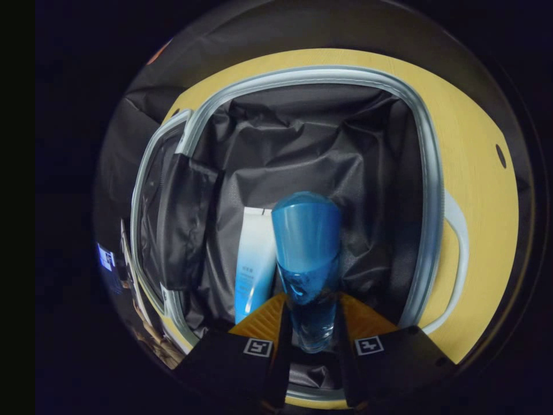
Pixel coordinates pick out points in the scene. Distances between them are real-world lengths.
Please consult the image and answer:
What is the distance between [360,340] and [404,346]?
2.2cm

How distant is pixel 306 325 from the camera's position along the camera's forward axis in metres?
0.10

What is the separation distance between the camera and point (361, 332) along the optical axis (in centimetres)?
7.0

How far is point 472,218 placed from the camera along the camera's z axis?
0.407 ft

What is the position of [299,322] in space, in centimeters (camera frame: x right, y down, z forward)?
(1.3, 8.8, 10.6)

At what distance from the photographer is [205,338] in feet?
0.22

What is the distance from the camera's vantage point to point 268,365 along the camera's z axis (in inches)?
1.96

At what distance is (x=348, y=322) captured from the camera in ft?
0.27

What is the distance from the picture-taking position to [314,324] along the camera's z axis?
10.4 cm

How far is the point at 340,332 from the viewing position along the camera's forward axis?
0.08 metres

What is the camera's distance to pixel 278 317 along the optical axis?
99 millimetres

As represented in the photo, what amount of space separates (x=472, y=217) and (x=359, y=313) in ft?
0.60

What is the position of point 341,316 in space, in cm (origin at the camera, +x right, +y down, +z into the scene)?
(3.7, 7.5, 9.2)

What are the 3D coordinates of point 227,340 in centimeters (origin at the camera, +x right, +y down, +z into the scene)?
(-2.8, 7.2, 6.9)
